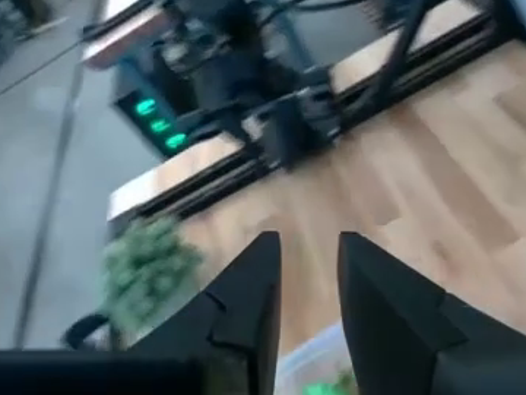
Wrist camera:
Judging by the image, how wide do you think the plant at (151, 259) is in cm? Format: JSON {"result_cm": 13.2}
How much distance separates the camera from the plant at (151, 259) in cm? Format: JSON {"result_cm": 61.1}
